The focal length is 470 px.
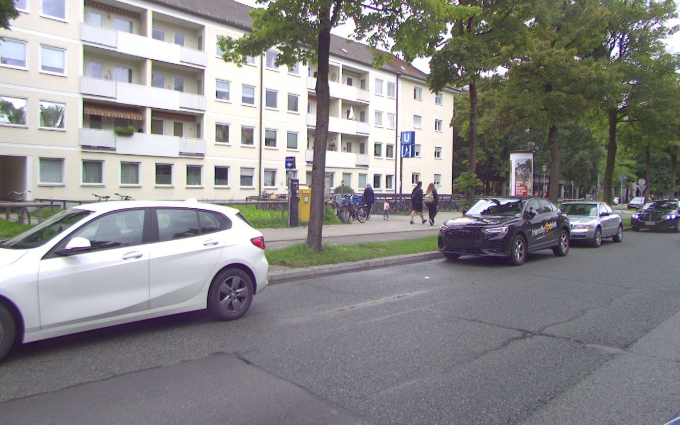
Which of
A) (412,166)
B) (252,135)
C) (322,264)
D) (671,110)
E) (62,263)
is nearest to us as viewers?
(62,263)

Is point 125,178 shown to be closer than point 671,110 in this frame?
No

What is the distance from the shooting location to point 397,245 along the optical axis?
1305 centimetres

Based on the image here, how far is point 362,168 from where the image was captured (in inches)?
1721

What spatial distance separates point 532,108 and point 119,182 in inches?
878

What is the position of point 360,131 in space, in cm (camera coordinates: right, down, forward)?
(186, -743, 4497)

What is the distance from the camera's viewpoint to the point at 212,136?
3176cm

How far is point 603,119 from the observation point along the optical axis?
92.9ft

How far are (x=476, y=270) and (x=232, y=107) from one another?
1044 inches

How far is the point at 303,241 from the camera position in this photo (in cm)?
1097

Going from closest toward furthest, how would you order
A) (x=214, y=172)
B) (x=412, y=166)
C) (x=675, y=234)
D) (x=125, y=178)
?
(x=675, y=234)
(x=125, y=178)
(x=214, y=172)
(x=412, y=166)

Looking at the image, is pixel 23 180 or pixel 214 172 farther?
pixel 214 172

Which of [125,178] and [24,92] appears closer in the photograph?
[24,92]

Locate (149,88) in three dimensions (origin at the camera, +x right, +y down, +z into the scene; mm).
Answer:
(-11830, -7407, 28137)

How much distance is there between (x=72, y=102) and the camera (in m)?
25.0

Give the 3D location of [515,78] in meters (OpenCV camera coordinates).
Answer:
(6.84, -5.05, 19.02)

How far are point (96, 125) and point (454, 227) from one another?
24.2 meters

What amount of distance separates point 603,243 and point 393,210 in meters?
12.8

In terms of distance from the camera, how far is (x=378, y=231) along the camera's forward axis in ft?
53.0

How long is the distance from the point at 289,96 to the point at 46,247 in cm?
3610

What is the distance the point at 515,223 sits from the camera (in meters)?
10.8

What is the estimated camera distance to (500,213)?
11666 mm

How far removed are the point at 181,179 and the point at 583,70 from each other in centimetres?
2299
